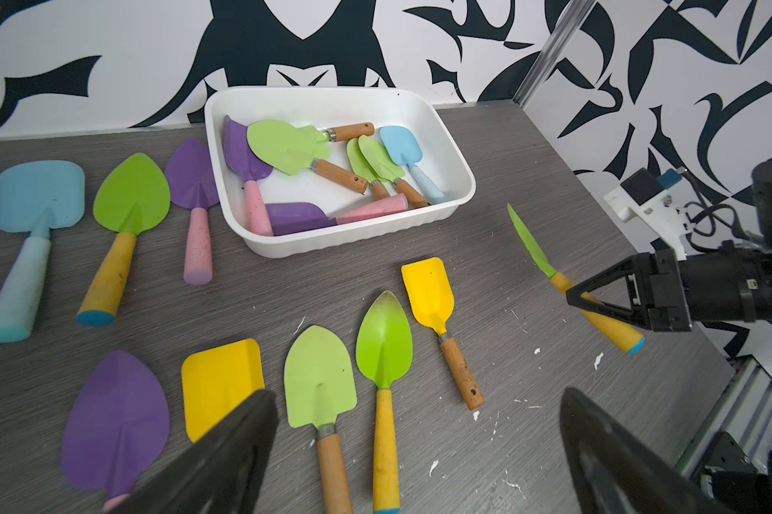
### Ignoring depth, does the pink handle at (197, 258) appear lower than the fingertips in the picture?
no

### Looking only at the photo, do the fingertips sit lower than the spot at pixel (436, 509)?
no

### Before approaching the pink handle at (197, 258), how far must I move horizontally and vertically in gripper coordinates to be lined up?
23.5 centimetres left; 7.1 centimetres down

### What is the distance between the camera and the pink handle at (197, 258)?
32.1 centimetres

